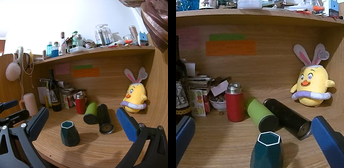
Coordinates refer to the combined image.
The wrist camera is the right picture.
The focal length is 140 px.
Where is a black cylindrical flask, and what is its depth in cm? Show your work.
Position in the image: (288, 119)
Opposite edges: (281, 127), (293, 109)
Apparent size = √((293 − 281)² + (127 − 109)²) = 22 px
Real size ≈ 6.7 cm
Depth = focal length × real size ÷ apparent size = 140 × 6.7 ÷ 22 = 42.6 cm
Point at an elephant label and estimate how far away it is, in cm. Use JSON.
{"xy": [179, 95], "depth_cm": 38.5}
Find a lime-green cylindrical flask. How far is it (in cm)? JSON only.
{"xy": [261, 113], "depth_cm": 41.2}
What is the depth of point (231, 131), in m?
0.419
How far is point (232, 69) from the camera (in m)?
0.602
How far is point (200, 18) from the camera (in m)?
0.374
